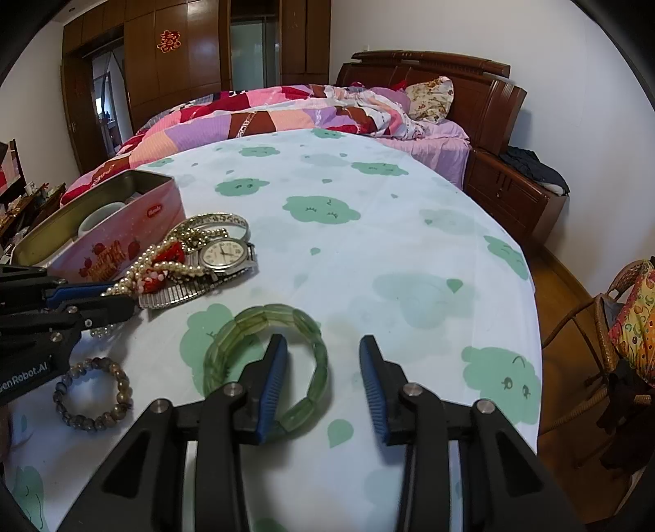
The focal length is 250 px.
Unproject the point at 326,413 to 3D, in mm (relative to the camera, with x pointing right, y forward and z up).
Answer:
(3, 98, -58)

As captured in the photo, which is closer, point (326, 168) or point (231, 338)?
point (231, 338)

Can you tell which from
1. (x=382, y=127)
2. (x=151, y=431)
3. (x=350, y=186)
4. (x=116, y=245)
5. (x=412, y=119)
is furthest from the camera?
(x=412, y=119)

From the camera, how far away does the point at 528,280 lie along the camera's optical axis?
15.0 cm

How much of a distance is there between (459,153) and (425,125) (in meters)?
0.240

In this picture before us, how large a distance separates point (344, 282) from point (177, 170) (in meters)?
0.336

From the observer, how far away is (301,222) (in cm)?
20.7

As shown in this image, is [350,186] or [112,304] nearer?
[112,304]

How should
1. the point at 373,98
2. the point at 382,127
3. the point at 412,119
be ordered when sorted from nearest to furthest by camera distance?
the point at 382,127 → the point at 373,98 → the point at 412,119

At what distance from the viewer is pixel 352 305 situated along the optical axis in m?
0.143

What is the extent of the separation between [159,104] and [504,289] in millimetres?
3519

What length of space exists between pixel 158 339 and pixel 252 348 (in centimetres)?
6.2

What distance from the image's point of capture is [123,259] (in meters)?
0.165

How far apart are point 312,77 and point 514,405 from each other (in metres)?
3.702

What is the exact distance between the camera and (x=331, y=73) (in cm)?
255.4

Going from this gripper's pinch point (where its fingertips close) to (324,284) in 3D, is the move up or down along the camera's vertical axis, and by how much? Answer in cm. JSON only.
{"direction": "up", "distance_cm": 3.3}

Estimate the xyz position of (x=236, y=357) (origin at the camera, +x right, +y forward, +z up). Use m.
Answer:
(-0.042, 0.119, -0.040)

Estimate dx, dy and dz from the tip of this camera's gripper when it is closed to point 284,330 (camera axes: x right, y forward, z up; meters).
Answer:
(-0.020, 0.002, 0.009)

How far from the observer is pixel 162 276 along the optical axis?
0.146 m

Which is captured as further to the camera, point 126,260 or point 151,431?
point 126,260

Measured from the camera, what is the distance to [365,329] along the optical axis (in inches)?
5.14

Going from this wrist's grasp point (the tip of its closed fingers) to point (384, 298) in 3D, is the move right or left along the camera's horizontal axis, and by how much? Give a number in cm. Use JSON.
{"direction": "right", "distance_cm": 3.7}

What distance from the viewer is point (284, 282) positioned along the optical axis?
0.159m

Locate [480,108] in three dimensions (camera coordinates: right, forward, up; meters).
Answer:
(0.919, 0.957, 0.977)

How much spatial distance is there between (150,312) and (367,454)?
0.499ft

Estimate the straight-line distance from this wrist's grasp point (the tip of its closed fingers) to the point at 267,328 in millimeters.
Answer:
31

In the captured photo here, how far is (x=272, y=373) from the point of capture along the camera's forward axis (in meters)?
0.089
